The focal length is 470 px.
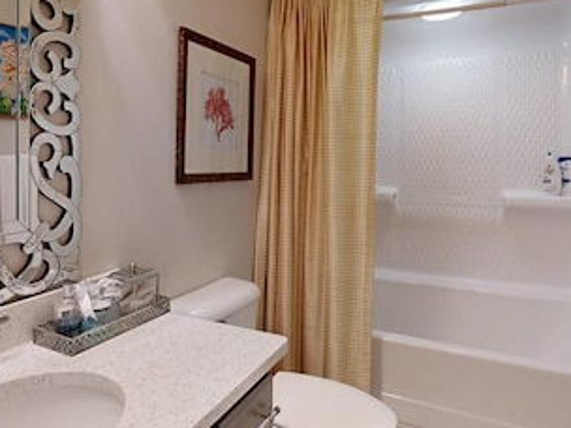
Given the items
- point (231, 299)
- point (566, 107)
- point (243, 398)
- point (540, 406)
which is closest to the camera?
point (243, 398)

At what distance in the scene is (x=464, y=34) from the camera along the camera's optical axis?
285 centimetres

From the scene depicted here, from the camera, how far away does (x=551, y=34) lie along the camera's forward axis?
269 cm

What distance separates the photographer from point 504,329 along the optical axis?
2885 mm

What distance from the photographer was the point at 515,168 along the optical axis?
9.41 feet

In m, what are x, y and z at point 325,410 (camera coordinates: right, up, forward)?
(0.11, -0.60, 1.58)

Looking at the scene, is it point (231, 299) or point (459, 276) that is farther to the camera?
point (459, 276)

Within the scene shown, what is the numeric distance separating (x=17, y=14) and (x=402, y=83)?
8.28 feet

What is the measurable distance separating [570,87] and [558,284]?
42.7 inches

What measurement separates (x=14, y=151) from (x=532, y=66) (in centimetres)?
276

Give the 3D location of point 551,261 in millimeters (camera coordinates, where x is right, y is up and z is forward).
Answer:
(1435, -235, 2816)

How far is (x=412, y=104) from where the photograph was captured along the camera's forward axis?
3.07m

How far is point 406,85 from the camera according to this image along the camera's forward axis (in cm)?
307

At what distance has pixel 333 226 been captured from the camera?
2.15 meters

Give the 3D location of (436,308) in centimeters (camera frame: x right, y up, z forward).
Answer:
(88, -54, 304)

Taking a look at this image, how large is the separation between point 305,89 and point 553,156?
153 centimetres

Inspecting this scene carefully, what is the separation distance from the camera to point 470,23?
281 cm

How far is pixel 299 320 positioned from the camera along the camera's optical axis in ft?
7.56

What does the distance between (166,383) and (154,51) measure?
105 cm

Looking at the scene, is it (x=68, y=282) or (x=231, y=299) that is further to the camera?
(x=231, y=299)

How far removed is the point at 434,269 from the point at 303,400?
1729 millimetres

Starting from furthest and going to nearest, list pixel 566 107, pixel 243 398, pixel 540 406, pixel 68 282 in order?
pixel 566 107
pixel 540 406
pixel 68 282
pixel 243 398
